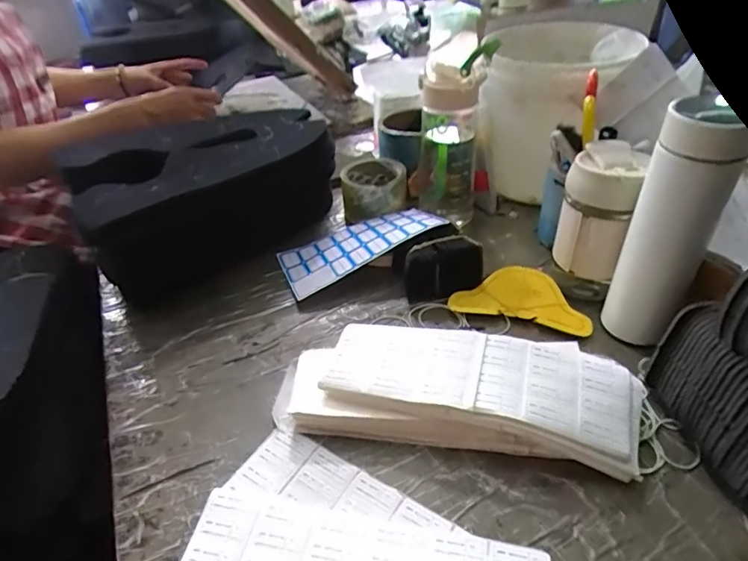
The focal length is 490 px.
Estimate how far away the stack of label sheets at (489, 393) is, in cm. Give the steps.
Edge pixels: (299, 365), (640, 418)
Real size ≈ 30.2 cm
Size in the image = √((640 - 299)² + (418 - 365)²) = 345 px
Depth = focal length × real size / size in the image = 490 × 30.2 / 345 = 42.9 cm
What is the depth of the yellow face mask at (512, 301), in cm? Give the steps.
Edge pixels: (447, 299), (593, 329)
Real size ≈ 16.5 cm
Size in the image = √((593 - 447)² + (329 - 299)²) = 149 px
Depth = focal length × real size / size in the image = 490 × 16.5 / 149 = 54.3 cm
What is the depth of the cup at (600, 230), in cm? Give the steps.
Edge pixels: (619, 140), (567, 295)
Real size ≈ 17.4 cm
Size in the image = √((619 - 567)² + (295 - 140)²) = 163 px
Depth = focal length × real size / size in the image = 490 × 17.4 / 163 = 52.3 cm
